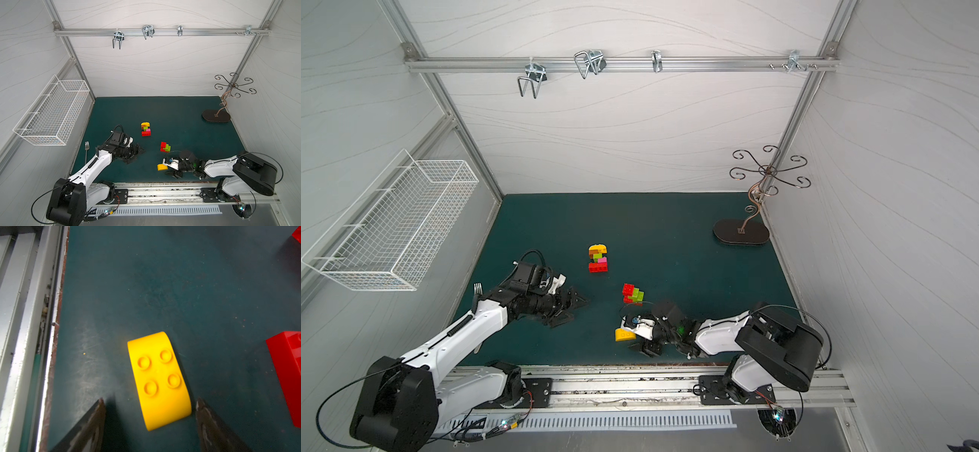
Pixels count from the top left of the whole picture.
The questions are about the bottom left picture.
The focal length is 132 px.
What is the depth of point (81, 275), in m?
0.152
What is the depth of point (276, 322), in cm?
13.4
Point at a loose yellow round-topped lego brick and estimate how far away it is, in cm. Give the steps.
Location: (157, 379)
Edges: (136, 387), (181, 373)
Span in the image = √((181 - 136)² + (387 - 373)²) = 47 px
Physical span ≈ 3.2 cm
Depth = focal length × physical span / span in the image = 132 × 3.2 / 47 = 9.0 cm
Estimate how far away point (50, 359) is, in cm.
11.6
